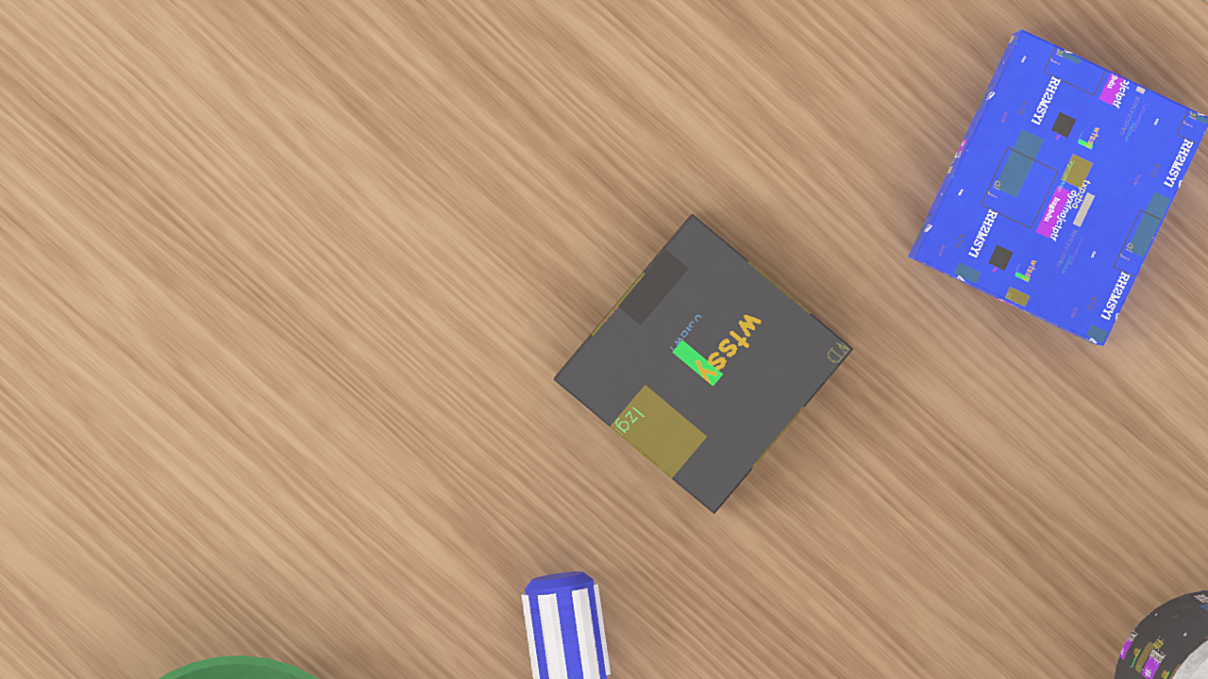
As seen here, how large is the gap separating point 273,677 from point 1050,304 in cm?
31.5

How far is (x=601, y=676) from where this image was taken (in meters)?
1.22

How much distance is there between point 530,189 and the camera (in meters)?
1.24

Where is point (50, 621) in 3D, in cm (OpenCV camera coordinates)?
(-20.6, 10.5, 124.3)

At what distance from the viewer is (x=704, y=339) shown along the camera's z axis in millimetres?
1213

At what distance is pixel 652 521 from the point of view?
1242 mm

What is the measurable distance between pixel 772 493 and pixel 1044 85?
0.594 feet

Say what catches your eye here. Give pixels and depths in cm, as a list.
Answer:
- box (1059, 187): 120.9 cm

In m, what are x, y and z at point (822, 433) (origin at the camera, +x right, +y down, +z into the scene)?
(0.081, 0.035, 1.240)

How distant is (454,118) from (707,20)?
0.329 feet

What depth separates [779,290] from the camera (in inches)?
47.73

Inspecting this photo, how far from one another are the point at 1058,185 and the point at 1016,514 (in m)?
0.13

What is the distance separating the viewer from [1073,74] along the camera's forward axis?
1208 mm

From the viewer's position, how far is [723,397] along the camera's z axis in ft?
3.98

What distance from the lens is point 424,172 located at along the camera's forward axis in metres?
1.24
